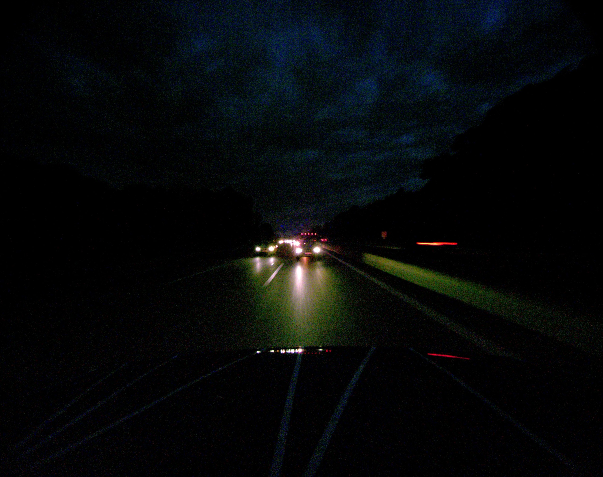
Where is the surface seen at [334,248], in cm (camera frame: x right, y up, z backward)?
(373, -87, -2463)

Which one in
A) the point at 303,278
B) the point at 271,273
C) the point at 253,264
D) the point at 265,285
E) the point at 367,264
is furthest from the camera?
the point at 253,264

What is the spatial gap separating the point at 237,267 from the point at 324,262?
5.66 meters

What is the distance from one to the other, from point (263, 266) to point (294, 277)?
4.56 meters

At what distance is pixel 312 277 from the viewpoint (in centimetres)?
899

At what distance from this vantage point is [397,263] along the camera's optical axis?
8.09 meters

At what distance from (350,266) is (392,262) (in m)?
3.71

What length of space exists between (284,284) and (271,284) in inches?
19.4

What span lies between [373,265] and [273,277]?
501 centimetres

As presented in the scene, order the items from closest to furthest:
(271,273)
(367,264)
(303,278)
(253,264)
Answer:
(303,278) → (271,273) → (367,264) → (253,264)

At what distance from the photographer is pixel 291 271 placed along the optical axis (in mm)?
10720

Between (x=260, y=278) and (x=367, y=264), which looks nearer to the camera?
(x=260, y=278)

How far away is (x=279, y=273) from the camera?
10.4m

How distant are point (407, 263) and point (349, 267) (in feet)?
14.5

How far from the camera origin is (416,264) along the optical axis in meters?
6.76

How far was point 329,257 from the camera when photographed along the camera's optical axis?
1751cm

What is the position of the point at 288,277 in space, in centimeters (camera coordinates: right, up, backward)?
(-60, -159, -907)

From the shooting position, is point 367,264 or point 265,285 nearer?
point 265,285

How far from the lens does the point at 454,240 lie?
1525 cm

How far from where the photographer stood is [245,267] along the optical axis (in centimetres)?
1293

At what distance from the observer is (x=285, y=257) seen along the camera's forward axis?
1909 centimetres

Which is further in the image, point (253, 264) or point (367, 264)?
point (253, 264)

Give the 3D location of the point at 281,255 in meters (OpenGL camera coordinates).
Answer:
(-2.16, -1.49, -21.15)
